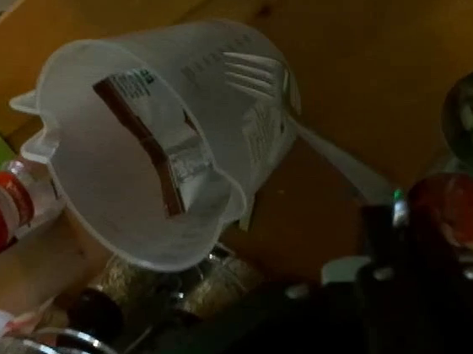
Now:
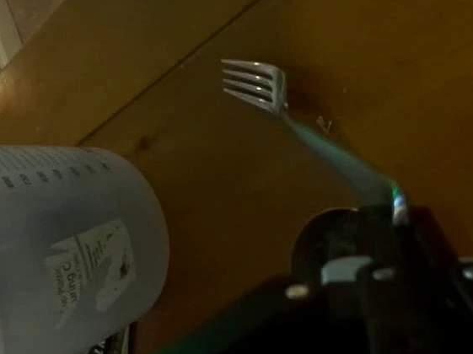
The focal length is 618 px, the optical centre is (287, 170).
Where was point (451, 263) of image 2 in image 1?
on the gripper
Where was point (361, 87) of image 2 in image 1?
out of view
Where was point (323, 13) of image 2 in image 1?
out of view
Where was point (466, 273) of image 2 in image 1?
on the gripper
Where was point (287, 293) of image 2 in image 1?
on the gripper
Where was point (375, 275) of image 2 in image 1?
on the gripper
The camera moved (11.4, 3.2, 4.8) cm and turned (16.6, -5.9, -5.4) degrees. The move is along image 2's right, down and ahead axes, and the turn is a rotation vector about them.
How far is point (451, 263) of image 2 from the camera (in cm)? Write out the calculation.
Match in image 1: it moves with the camera, so can't triangulate
Depth by eye ≈ 13.5 cm
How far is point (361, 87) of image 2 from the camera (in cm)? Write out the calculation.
Match in image 1: out of view, so can't triangulate
Depth by eye ≈ 27.1 cm
